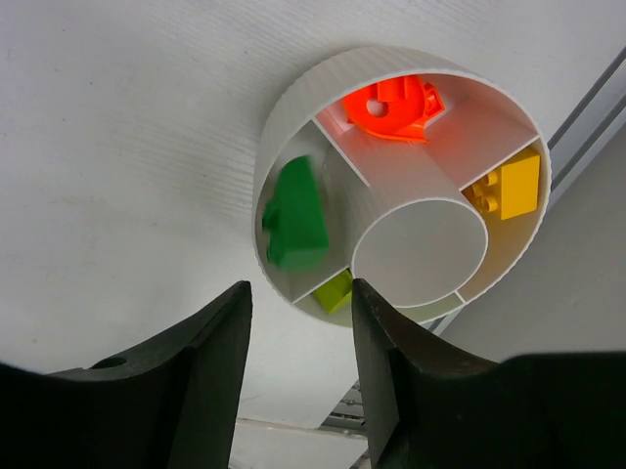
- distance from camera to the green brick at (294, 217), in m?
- 0.192 metres.
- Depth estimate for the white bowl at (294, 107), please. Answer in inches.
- 7.0 inches.
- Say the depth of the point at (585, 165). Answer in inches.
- 12.5 inches.
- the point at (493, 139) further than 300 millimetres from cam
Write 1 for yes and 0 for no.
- 0
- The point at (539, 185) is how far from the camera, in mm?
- 191 millimetres.
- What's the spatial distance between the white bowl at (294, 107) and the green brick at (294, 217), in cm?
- 5.2 centimetres.
